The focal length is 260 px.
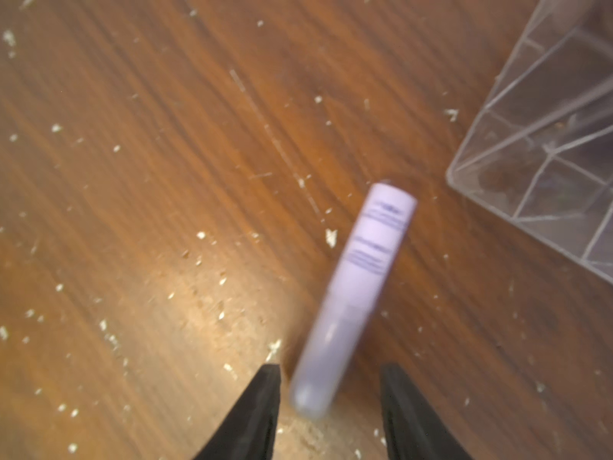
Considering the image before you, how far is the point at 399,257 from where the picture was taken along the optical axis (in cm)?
11.0

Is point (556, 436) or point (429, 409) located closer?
point (429, 409)

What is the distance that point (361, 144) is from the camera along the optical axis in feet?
0.373

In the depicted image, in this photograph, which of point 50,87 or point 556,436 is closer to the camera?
point 556,436

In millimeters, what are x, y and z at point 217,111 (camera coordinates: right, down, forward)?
(-40, -50, 119)

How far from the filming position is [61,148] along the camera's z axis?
0.407 ft

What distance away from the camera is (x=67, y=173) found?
123 mm

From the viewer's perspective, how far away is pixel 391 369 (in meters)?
0.087

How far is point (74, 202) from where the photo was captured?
0.123m

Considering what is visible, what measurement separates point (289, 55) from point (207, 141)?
0.052m

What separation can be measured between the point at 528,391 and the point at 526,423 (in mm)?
12

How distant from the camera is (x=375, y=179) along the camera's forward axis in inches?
4.43

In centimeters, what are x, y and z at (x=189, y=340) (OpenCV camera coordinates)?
(-5.2, 4.6, 11.6)

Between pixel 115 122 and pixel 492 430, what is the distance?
20.9cm

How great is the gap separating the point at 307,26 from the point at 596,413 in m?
0.201

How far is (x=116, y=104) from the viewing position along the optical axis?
0.403ft

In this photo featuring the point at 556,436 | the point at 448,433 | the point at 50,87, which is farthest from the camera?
the point at 50,87
